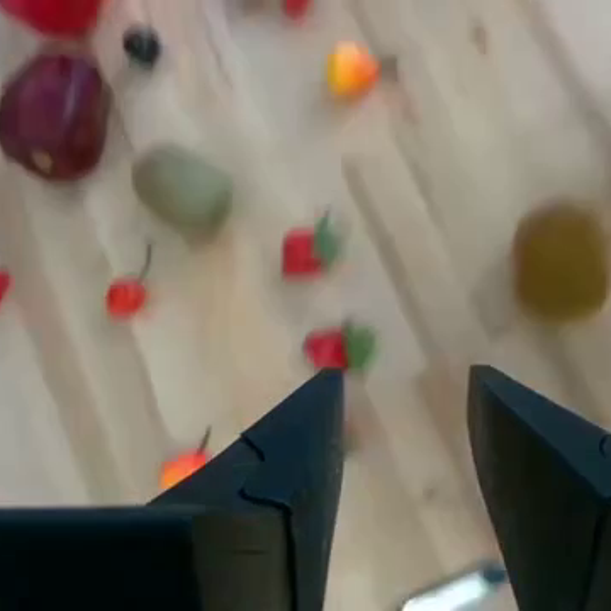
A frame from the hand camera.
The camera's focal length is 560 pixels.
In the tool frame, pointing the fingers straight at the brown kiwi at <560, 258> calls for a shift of 101mm right and 32mm down.
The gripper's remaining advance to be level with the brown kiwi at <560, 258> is 210mm.
